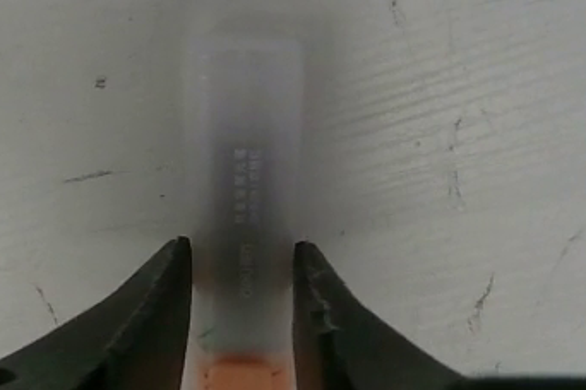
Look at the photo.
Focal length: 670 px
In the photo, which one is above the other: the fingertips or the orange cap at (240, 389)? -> the fingertips
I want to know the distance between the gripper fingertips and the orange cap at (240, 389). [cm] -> roughly 3cm
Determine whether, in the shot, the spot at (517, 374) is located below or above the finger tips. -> below
